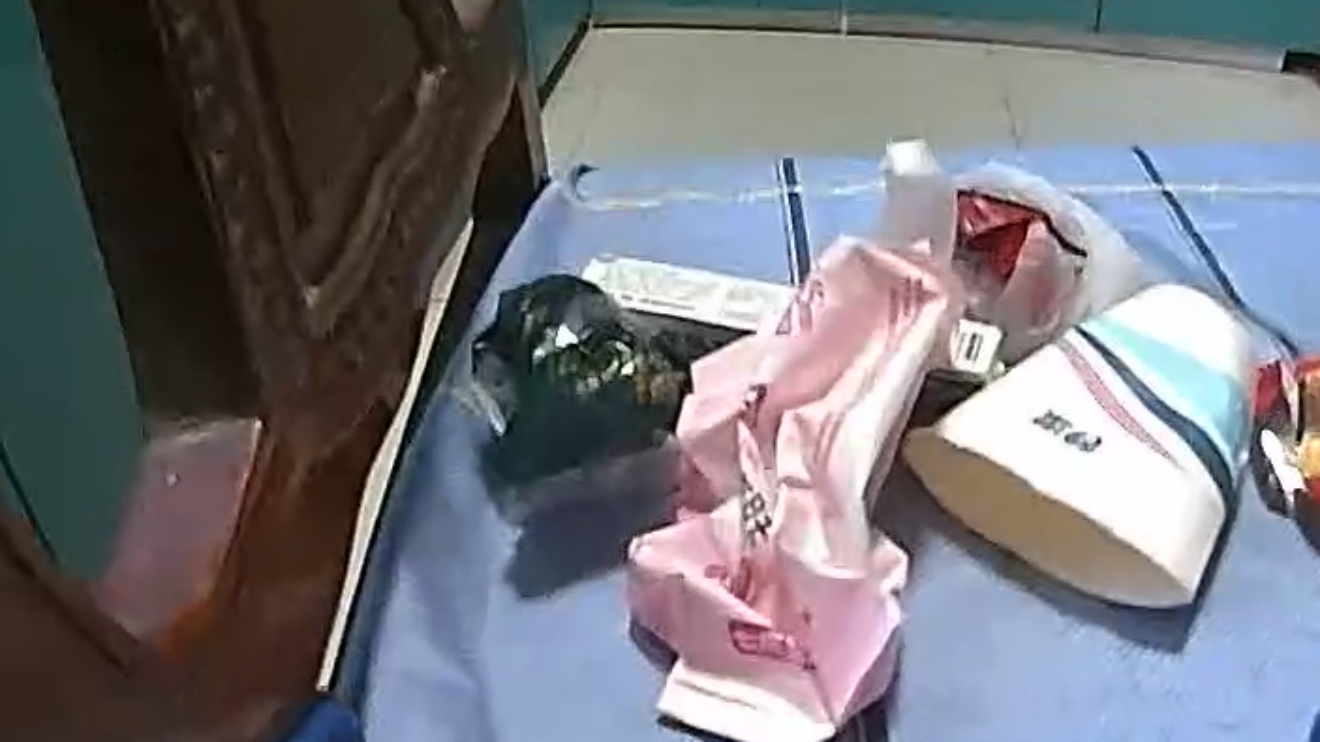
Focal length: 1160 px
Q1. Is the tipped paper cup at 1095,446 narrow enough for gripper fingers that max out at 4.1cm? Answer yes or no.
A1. no

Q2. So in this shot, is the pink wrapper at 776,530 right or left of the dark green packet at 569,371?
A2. right

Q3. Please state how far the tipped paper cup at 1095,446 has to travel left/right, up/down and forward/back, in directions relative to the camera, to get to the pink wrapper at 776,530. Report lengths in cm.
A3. 8.3 left / 1.6 down / 4.4 back

